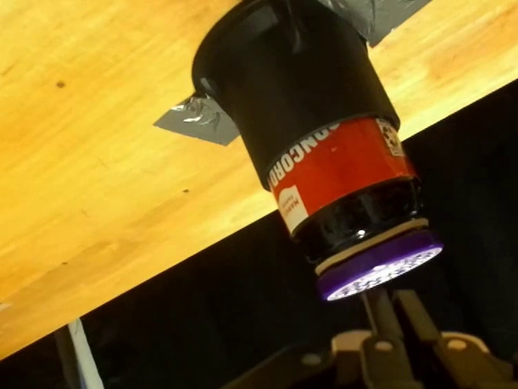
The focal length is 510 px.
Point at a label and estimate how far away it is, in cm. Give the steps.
Position in the image: (349, 157)
Endpoints: (273, 196), (398, 139)
Apparent size = sqrt((398 - 273)^2 + (196 - 139)^2) = 137 px
True size: about 6.8 cm
Depth = focal length * true size / apparent size = 510 * 6.8 / 137 = 25.3 cm
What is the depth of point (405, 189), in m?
0.24
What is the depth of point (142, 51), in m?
0.25
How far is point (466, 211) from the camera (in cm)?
73.5
